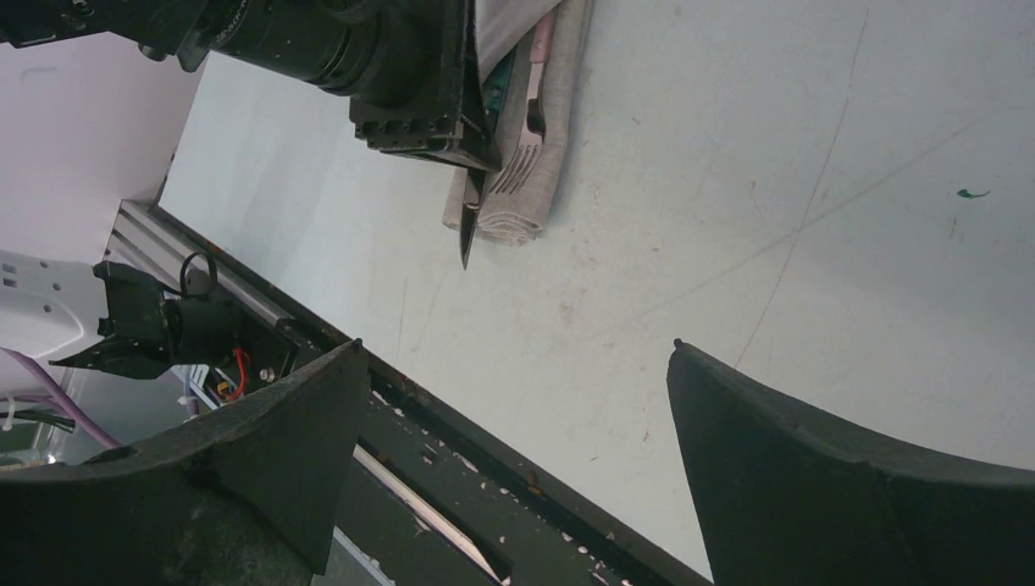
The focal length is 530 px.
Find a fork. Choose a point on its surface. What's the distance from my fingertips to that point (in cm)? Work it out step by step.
Where the fingertips would meet: at (516, 353), depth ~ 14.9 cm
Fork: at (519, 167), depth ~ 37.2 cm
Ahead = object depth - fingertip depth = 37.2 - 14.9 = 22.3 cm
Right of the fingertips ~ 0.0 cm
Down from the fingertips ~ -10.5 cm
Distance = sqrt(ahead**2 + right**2 + down**2) = sqrt(22.3**2 + 0.0**2 + (-10.5)**2) = 24.6 cm
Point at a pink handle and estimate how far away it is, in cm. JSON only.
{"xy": [544, 29], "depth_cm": 36.9}
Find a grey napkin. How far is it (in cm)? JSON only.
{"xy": [515, 213], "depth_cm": 35.8}
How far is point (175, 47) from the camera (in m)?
0.20
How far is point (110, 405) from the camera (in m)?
0.65
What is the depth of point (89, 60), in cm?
60.3
